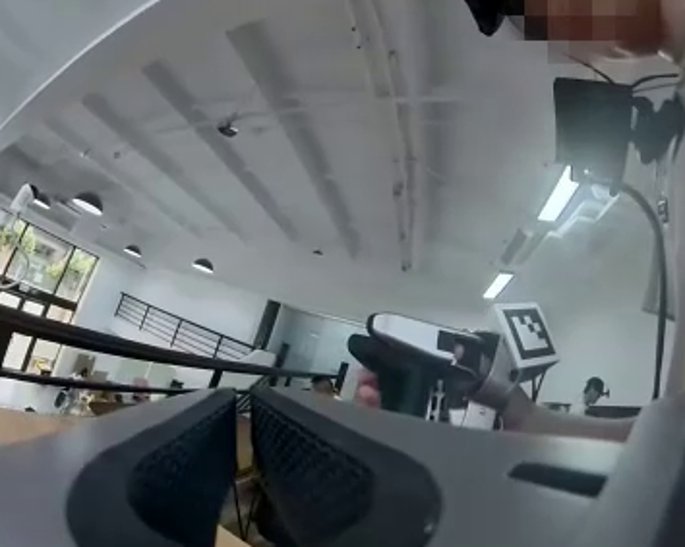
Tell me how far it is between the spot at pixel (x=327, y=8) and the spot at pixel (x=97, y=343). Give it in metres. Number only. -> 2.625
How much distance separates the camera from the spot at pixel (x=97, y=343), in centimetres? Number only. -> 93.2
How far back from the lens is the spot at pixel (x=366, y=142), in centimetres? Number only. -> 313.4
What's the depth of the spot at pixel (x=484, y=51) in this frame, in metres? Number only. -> 1.847
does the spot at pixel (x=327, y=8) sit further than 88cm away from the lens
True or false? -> True.
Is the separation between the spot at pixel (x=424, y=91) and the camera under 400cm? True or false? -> True.
